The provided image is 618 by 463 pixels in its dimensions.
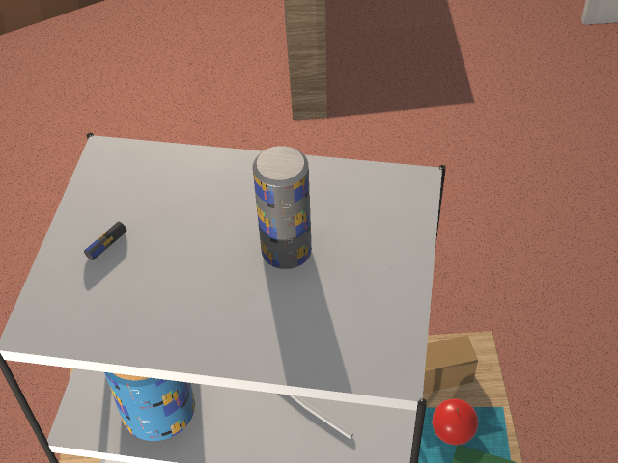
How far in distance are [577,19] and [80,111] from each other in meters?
1.88

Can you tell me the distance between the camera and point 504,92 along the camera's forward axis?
322.7 cm

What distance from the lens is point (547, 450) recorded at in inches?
92.21

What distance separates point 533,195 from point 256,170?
218.5 cm

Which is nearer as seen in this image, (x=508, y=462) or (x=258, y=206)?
(x=258, y=206)

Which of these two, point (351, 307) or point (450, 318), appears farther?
point (450, 318)

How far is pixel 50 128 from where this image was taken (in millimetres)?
3164

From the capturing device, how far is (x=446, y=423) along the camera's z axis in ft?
4.75

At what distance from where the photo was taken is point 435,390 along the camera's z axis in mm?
1553

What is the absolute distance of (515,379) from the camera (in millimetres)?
2479

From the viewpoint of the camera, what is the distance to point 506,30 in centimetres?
344.9

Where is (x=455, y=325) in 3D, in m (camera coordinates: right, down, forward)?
(0.414, 0.267, 2.597)

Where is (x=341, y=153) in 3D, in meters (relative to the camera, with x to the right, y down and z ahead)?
(0.108, -0.258, 3.050)

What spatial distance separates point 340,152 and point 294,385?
7.319ft

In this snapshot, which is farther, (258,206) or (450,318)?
(450,318)

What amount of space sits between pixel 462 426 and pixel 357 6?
2.44m

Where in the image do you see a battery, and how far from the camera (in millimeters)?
[105, 240], 967 millimeters

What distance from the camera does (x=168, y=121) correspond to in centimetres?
317.4
